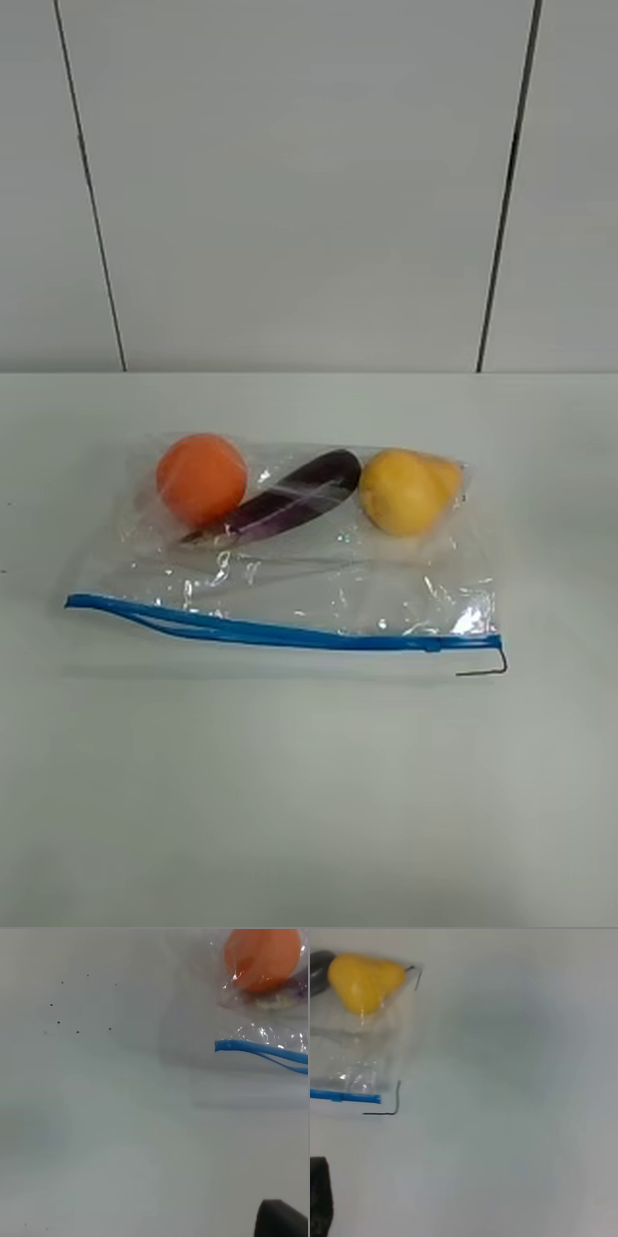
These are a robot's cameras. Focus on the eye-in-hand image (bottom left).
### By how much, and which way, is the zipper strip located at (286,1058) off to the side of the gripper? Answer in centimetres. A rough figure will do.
Right 16cm

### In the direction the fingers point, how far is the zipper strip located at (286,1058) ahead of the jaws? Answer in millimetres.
296mm

